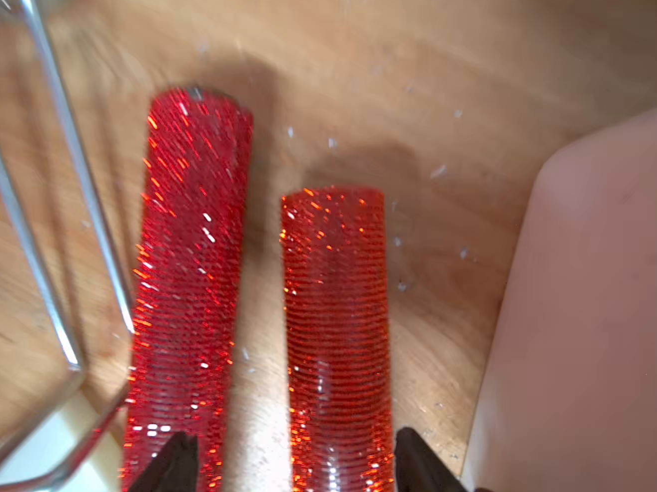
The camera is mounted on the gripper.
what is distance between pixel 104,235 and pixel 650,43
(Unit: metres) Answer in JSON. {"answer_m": 0.234}
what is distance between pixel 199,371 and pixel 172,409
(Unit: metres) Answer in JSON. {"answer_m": 0.015}
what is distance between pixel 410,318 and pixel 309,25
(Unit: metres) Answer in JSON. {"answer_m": 0.124}
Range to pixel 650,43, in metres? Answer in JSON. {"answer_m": 0.145}
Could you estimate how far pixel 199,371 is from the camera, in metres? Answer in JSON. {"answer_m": 0.118}
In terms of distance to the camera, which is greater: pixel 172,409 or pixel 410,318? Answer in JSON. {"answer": "pixel 410,318"}
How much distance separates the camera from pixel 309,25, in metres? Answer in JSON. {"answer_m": 0.145}
